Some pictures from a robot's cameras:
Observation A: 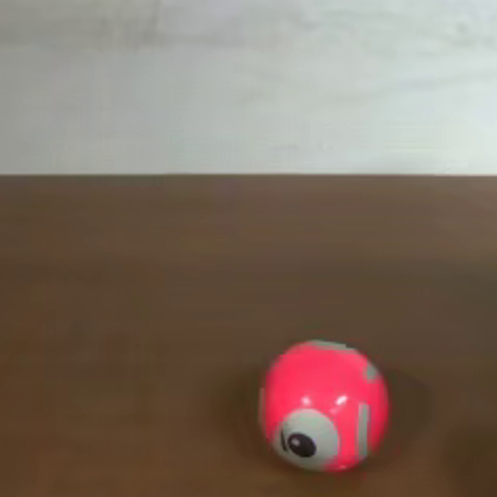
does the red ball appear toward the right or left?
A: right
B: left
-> A
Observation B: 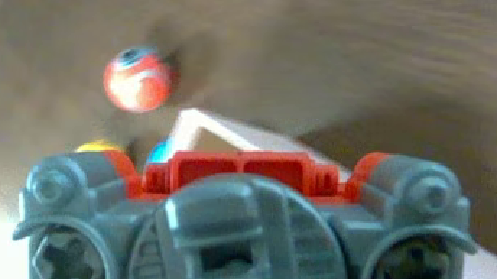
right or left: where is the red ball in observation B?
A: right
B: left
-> B
